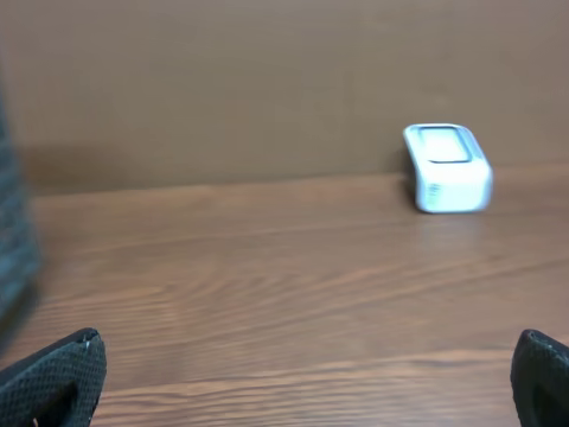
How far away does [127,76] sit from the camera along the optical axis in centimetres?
57.3

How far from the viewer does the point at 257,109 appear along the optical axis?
1.977 feet

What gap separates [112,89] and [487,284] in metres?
0.56

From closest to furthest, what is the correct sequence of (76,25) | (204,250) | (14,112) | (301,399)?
1. (301,399)
2. (204,250)
3. (76,25)
4. (14,112)

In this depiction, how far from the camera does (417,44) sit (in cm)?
57.2

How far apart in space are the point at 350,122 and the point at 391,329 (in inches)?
14.80

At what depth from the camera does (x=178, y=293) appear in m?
0.40

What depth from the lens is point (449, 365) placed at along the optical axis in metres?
0.30

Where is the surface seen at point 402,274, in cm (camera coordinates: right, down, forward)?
(12.6, 6.5, 40.5)

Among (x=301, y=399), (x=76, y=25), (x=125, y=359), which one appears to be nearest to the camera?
(x=301, y=399)

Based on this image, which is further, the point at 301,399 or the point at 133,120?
the point at 133,120

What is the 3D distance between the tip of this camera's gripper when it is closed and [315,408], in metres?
0.21

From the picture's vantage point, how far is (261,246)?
1.532 ft

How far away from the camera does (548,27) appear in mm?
570

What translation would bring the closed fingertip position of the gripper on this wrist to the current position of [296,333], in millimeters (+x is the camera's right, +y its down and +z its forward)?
(8, 72, 244)

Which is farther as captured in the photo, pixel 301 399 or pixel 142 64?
pixel 142 64

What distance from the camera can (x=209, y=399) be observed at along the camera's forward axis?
28.7 cm

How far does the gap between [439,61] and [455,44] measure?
3.3cm

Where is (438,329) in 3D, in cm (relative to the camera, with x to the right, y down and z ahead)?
(13.7, 10.3, 33.5)

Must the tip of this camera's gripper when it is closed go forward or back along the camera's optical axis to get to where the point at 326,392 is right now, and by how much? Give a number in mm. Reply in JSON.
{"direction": "forward", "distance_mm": 191}

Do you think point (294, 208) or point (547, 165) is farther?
point (547, 165)

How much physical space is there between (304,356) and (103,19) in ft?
1.70

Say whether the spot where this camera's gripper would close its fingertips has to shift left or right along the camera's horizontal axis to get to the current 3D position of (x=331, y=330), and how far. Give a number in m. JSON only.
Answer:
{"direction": "right", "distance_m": 0.038}

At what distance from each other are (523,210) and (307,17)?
408 millimetres

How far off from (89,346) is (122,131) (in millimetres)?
579

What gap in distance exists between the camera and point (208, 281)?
1.347 feet

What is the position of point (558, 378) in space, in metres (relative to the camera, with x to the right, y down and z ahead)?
(0.052, 0.031, 0.070)
